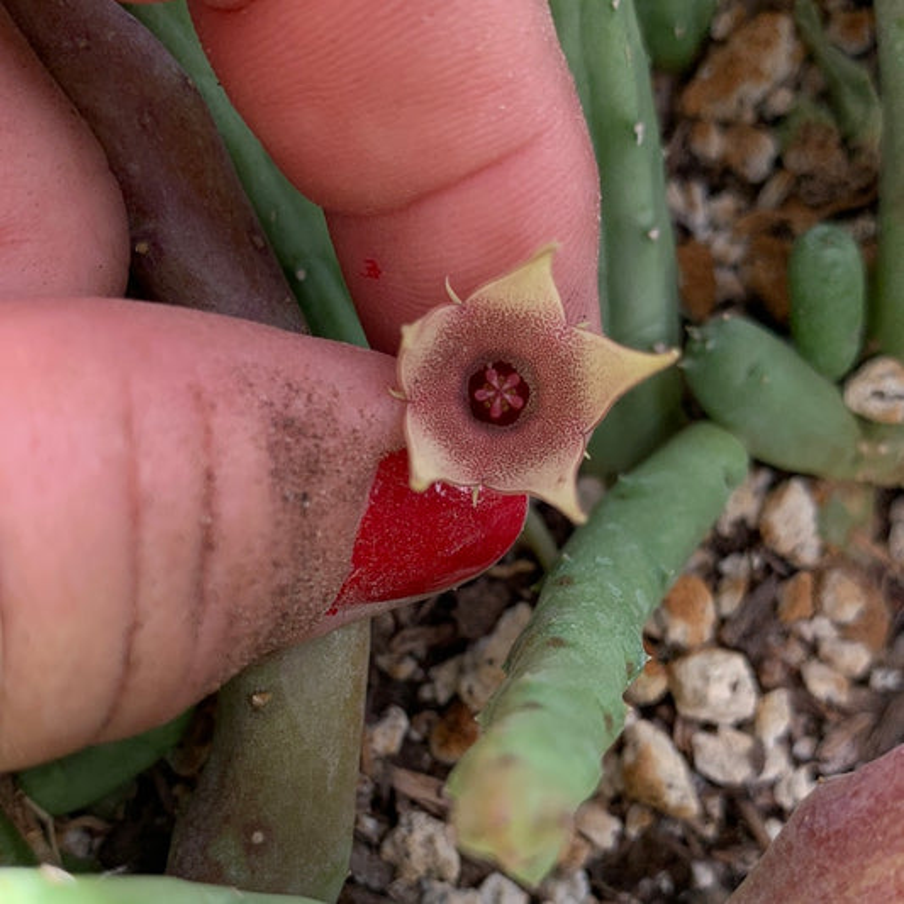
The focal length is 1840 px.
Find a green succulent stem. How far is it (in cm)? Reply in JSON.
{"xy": [584, 653], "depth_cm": 10.1}
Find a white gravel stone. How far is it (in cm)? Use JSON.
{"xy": [491, 658], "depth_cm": 13.5}
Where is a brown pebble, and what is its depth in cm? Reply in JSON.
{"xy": [453, 733], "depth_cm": 13.5}
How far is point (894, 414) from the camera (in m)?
0.133
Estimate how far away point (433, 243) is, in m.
0.111
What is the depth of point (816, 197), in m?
0.143
